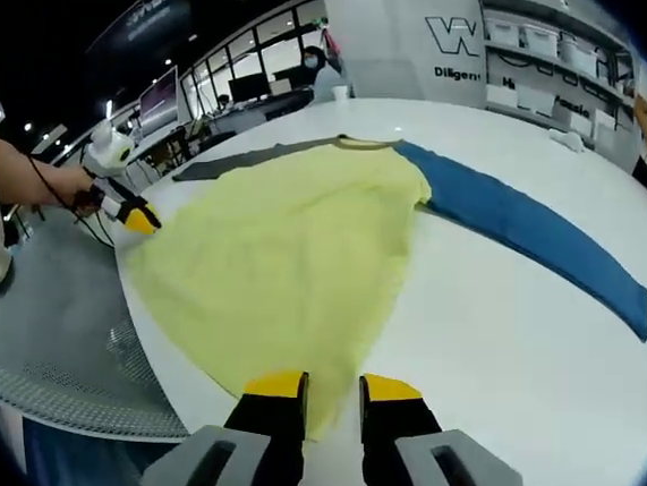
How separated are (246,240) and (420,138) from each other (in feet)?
1.221

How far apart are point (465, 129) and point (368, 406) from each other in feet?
1.977

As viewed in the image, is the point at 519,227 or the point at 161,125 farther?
the point at 161,125

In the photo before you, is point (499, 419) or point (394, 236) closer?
point (499, 419)

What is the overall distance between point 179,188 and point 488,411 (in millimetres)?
589

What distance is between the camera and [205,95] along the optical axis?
4694 millimetres

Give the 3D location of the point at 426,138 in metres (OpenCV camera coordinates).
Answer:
(0.195, -0.205, 0.401)

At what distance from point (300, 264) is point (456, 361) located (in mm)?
132

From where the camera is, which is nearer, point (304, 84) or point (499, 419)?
point (499, 419)

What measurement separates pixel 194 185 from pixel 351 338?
0.449m

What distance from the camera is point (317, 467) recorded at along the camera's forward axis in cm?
7.9

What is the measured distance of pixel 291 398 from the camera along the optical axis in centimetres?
7.4

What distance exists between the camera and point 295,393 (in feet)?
0.251

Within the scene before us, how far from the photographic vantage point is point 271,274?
0.611 ft

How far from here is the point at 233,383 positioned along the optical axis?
121 millimetres

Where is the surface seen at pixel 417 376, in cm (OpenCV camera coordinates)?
(5.2, 7.2, 10.9)

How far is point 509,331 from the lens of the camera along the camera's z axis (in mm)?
112

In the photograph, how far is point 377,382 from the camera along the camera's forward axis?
83 millimetres

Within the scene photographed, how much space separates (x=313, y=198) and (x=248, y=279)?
0.120 meters

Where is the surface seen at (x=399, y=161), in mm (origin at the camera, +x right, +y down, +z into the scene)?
(106, -117, 313)

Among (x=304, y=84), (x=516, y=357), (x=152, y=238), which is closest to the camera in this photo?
(x=516, y=357)

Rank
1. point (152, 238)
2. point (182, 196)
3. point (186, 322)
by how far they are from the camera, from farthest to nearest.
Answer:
point (182, 196) → point (152, 238) → point (186, 322)

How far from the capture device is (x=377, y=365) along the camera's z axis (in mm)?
119
